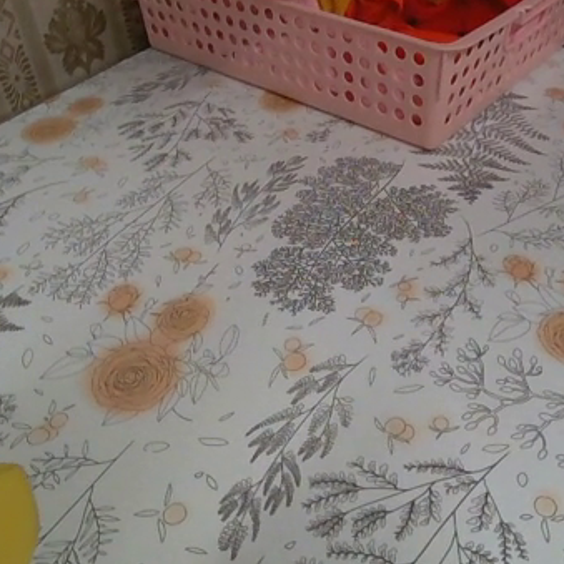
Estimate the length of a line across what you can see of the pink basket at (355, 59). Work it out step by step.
Physical size ~ 37.1 cm
Edges: (147, 31), (561, 49)
Size in the image = sqrt((561 - 147)**2 + (49 - 31)**2) = 414 px
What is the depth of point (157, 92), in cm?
53.5
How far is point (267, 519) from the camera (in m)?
0.26
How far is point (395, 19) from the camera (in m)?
0.49
